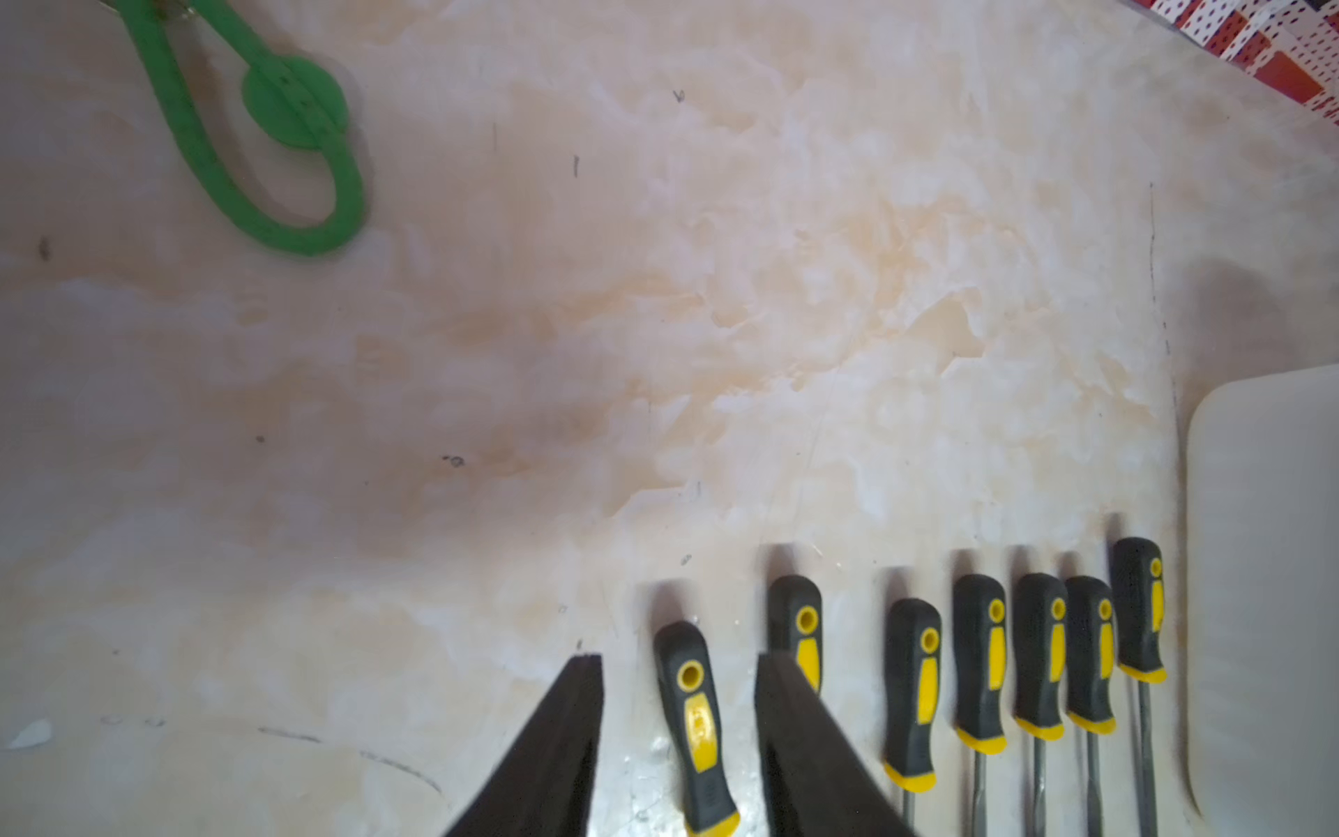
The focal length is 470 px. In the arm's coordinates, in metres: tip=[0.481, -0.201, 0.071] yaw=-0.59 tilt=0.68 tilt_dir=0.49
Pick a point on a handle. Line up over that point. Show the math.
Handle: at (681, 646)
Where the gripper would land: (613, 605)
Gap right in the picture ~ 0.017 m
Gap up in the picture ~ -0.009 m
Picture right, in the arm's axes = (cos(yaw), sin(yaw)) = (cos(-0.59), sin(-0.59)) = (0.831, -0.556)
Picture up, in the arm's axes = (-sin(yaw), cos(yaw)) = (0.556, 0.831)
Move = gap right * picture right + gap up * picture up = 0.017 * (0.831, -0.556) + (-0.009) * (0.556, 0.831) = (0.009, -0.017) m
Goal = tip + move = (0.481, -0.201) + (0.009, -0.017) = (0.490, -0.218) m
Distance to move = sqrt(0.009**2 + (-0.017)**2) = 0.019 m
Lined up before the move (within 0.02 m)? 0.019 < 0.02, so yes
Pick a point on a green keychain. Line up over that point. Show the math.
Green keychain: at (295, 102)
Where the gripper would land: (613, 605)
Gap right in the picture ~ -0.087 m
Gap up in the picture ~ 0.128 m
Picture right, in the arm's axes = (cos(yaw), sin(yaw)) = (cos(-0.59), sin(-0.59)) = (0.831, -0.556)
Picture up, in the arm's axes = (-sin(yaw), cos(yaw)) = (0.556, 0.831)
Move = gap right * picture right + gap up * picture up = -0.087 * (0.831, -0.556) + 0.128 * (0.556, 0.831) = (-0.001, 0.155) m
Goal = tip + move = (0.481, -0.201) + (-0.001, 0.155) = (0.480, -0.046) m
Distance to move = sqrt((-0.001)**2 + 0.155**2) = 0.155 m
Lined up before the move (within 0.02 m)? 0.155 >= 0.02, so no
